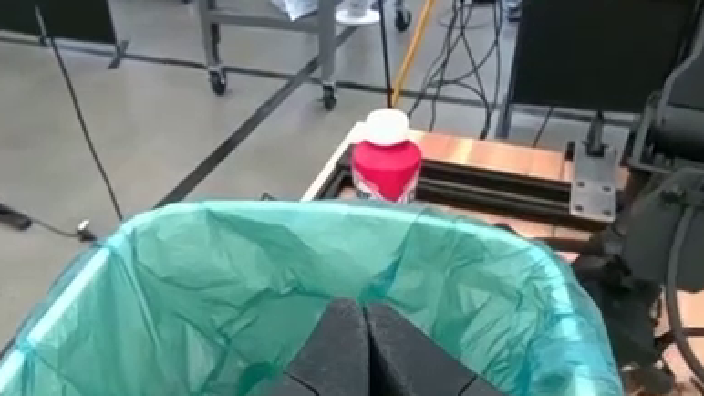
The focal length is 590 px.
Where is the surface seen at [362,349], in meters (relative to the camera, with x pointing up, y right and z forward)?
(-0.021, 0.001, 0.082)

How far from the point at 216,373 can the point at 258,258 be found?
0.184 feet

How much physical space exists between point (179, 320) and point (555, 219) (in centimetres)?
62.0

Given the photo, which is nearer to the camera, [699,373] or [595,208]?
[699,373]

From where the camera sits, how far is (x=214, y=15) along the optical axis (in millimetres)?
2802

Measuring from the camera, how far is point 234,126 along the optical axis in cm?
262.8

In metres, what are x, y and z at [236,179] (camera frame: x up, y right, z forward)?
(0.069, -0.452, 2.277)

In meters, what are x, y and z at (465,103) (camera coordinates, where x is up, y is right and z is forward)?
(0.428, 0.513, 2.748)

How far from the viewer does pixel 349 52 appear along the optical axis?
3293 mm

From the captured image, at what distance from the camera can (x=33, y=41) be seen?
140.58 inches

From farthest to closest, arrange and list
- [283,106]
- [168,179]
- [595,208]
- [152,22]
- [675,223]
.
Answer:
[152,22] > [283,106] > [168,179] > [595,208] > [675,223]

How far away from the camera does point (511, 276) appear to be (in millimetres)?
229

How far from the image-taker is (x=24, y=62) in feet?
10.788

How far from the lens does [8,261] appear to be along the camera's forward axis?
1.859m

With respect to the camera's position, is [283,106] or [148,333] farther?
[283,106]

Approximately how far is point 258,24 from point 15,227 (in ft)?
4.543

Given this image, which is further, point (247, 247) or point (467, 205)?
point (467, 205)

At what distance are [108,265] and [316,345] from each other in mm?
169

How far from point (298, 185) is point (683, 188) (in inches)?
75.37

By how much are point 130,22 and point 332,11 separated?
1745mm

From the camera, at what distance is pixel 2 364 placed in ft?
0.599

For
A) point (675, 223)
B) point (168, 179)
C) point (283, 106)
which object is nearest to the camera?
point (675, 223)

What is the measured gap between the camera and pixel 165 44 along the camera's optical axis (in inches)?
132.43
